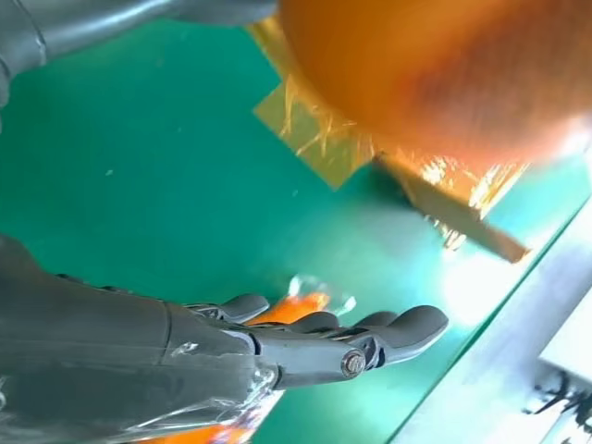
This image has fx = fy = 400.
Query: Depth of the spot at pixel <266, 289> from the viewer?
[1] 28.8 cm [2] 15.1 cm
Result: [1] 28.8 cm
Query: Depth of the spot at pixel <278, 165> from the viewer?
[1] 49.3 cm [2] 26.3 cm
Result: [2] 26.3 cm
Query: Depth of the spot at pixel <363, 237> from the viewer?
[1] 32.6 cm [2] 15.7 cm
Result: [1] 32.6 cm
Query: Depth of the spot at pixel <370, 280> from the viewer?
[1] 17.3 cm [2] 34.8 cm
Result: [2] 34.8 cm
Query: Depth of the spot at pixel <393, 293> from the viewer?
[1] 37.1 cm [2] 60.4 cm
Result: [1] 37.1 cm
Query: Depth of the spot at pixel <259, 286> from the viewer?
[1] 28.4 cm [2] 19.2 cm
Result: [1] 28.4 cm
